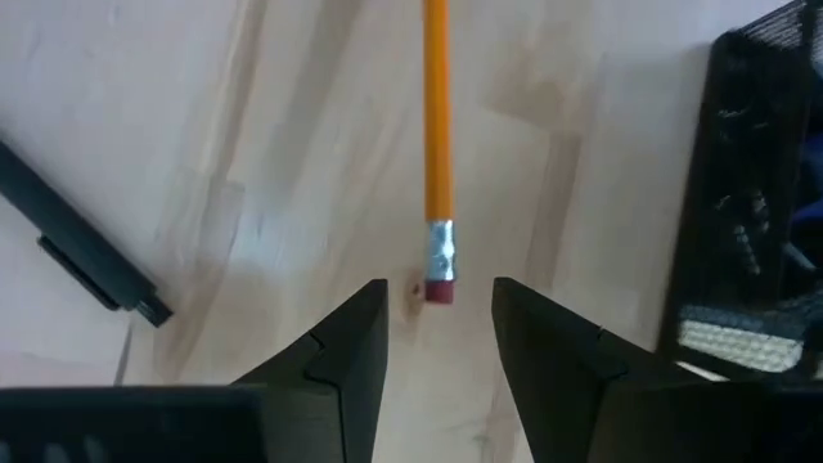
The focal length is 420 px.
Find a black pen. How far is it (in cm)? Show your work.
Position in the image: (70, 242)
Edges: (55, 260), (89, 224)
Size in the image = sqrt((89 - 55)^2 + (260 - 224)^2) = 50 px
Real size: about 1.3 cm
Depth = focal length * real size / size in the image = 420 * 1.3 / 50 = 10.9 cm
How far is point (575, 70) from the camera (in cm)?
15.3
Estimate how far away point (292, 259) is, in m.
0.133
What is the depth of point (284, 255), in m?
0.133
